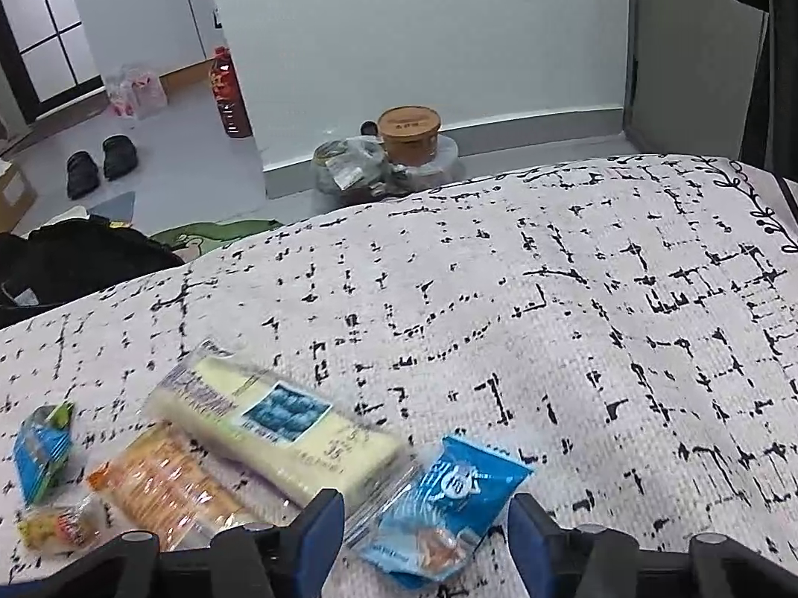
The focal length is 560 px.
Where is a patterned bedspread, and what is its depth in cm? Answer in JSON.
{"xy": [627, 324], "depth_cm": 24.3}
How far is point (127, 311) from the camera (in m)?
0.315
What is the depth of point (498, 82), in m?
1.197
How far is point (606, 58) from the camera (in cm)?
116.2
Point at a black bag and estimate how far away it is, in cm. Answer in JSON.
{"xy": [73, 260], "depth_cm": 89.1}
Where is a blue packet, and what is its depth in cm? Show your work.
Pixel: (425, 535)
Opposite edges: (383, 571), (502, 453)
Apparent span = √((502 − 383)² + (571 − 453)²) = 168 px
Actual span ≈ 5.8 cm
Depth = focal length × actual span / apparent span = 560 × 5.8 / 168 = 19.3 cm
